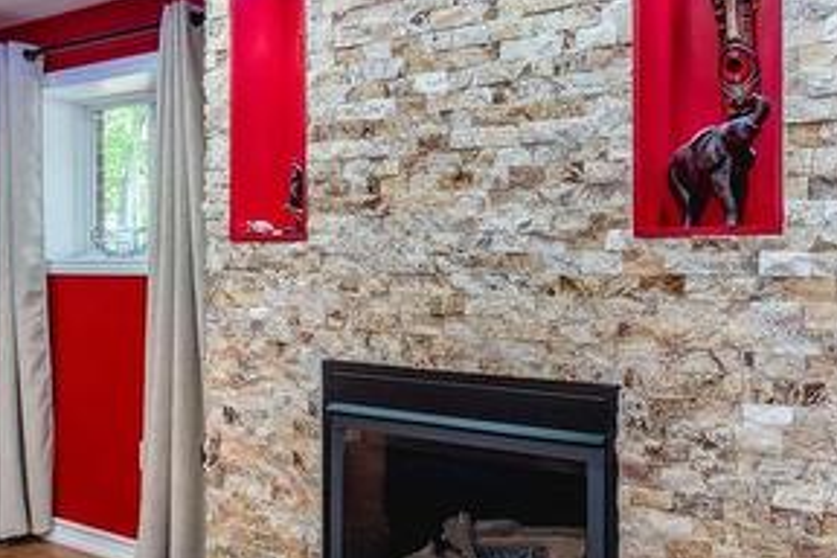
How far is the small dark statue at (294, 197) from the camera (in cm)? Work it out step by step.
Edges: (298, 160), (298, 233)
Physical size ≈ 21.6 cm
Size in pixels = 233 - 160 = 73 px
Focal length ≈ 900 px
Distance = focal length * physical size / size in pixels = 900 * 21.6 / 73 = 266.3 cm
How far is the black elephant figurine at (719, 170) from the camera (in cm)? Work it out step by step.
Edges: (761, 96), (726, 226)
Physical size ≈ 29.5 cm
Size in pixels = sqrt((761 - 726)^2 + (226 - 96)^2) = 135 px
Distance = focal length * physical size / size in pixels = 900 * 29.5 / 135 = 196.7 cm
